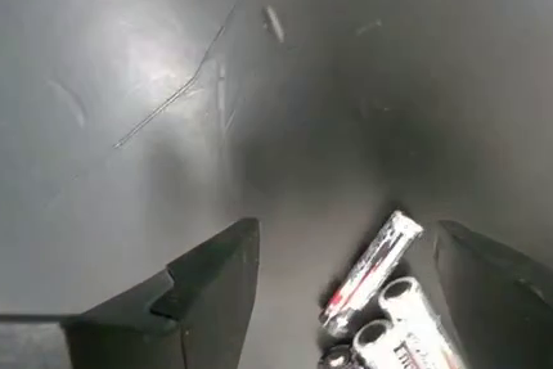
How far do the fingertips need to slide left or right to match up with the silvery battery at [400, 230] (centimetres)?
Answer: right by 1.7 cm
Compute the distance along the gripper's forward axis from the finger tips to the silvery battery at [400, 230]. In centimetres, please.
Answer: ~1.7 cm
